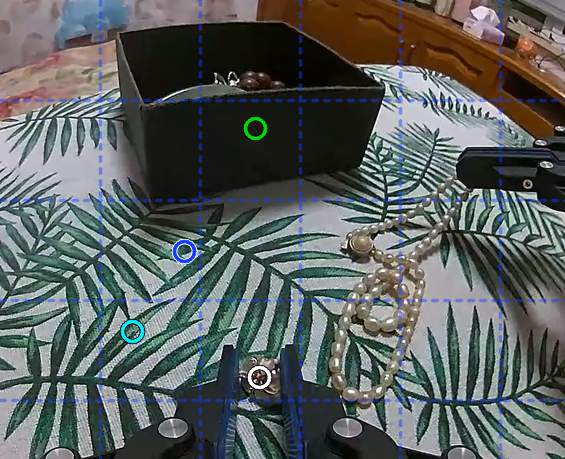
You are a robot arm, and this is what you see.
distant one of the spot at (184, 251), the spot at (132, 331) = the spot at (184, 251)
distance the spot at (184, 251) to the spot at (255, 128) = 7 centimetres
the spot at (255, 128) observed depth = 17 centimetres
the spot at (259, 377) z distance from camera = 12 centimetres
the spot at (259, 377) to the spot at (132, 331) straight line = 5 centimetres
